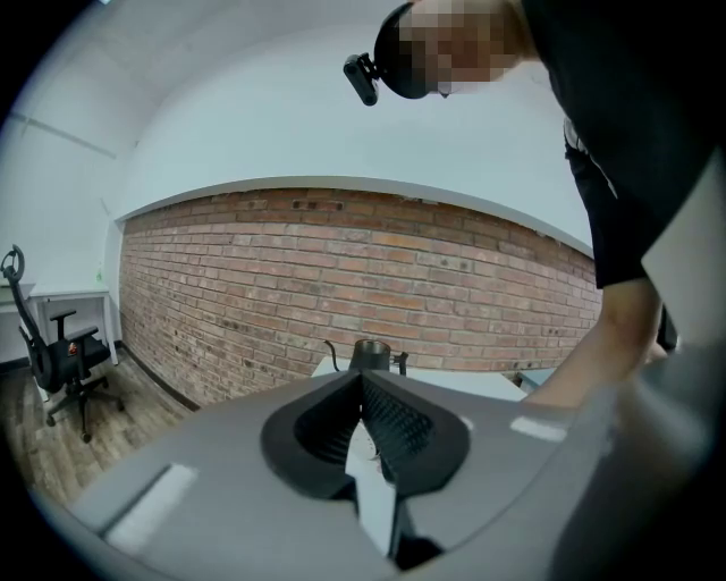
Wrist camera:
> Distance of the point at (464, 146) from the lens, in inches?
About 18.3 in
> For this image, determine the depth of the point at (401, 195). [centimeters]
About 63.1 cm
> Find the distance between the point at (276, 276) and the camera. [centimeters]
About 68.1 cm
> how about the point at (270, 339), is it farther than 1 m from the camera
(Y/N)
N
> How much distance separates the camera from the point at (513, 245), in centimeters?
About 60.3 cm
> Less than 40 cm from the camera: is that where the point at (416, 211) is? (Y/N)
N
